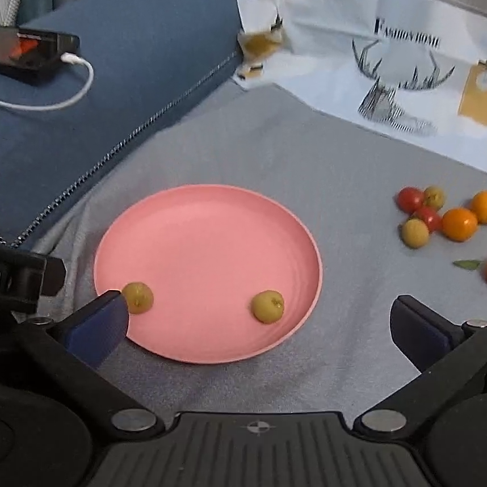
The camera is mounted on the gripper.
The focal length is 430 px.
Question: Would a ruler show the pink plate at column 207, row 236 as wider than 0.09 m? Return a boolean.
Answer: true

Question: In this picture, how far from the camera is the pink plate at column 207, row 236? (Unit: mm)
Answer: 407 mm

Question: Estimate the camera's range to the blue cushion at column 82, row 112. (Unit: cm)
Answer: 38.5 cm

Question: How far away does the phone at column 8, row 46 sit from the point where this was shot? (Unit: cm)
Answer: 34.7 cm

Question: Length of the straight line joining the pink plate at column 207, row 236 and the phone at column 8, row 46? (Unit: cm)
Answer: 27.9 cm

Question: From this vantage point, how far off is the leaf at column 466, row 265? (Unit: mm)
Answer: 409 mm

